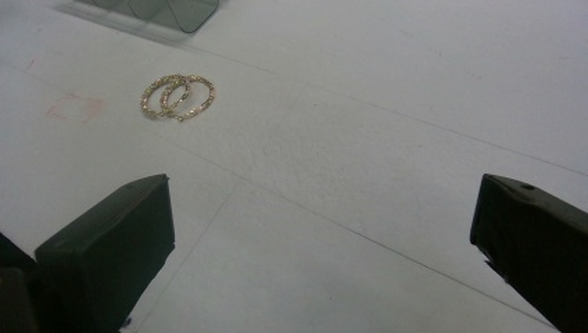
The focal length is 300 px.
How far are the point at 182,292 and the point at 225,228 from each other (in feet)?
0.139

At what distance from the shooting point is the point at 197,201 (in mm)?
198

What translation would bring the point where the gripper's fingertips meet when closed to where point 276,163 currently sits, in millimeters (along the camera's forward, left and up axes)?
(92, 20, 9)

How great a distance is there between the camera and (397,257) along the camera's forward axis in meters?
0.166

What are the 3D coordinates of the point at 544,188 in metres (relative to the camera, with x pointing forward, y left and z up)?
(0.176, -0.148, -0.013)

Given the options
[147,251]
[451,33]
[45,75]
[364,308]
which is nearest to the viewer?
[147,251]

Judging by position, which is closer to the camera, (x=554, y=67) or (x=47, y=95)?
(x=554, y=67)

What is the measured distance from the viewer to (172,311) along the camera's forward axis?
166 millimetres

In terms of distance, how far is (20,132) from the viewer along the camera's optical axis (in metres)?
0.249

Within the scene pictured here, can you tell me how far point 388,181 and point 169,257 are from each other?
142 mm

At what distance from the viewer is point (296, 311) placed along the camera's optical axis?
0.159 meters

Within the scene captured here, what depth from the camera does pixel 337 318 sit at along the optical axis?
0.507 feet

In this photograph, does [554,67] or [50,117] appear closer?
[554,67]

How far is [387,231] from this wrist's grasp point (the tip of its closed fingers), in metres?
0.083

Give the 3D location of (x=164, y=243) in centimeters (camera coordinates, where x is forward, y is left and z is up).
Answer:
(8.2, 3.5, -2.1)

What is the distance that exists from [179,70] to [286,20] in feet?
0.357

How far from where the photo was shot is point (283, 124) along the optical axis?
22.1 centimetres

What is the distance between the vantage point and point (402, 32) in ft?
0.838

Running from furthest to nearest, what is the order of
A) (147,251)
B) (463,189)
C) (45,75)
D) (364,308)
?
(45,75), (463,189), (364,308), (147,251)

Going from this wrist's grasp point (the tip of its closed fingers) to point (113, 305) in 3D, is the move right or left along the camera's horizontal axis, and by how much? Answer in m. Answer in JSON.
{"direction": "left", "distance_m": 0.046}

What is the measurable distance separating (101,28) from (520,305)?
0.411 meters

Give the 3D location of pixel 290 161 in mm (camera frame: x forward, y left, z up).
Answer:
(204, 2, 3)

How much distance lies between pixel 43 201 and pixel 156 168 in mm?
83

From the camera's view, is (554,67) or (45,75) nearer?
(554,67)

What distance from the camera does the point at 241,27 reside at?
285 mm

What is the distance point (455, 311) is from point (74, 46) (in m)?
0.388

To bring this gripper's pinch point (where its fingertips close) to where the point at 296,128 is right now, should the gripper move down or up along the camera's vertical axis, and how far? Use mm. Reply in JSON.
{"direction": "up", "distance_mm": 34}
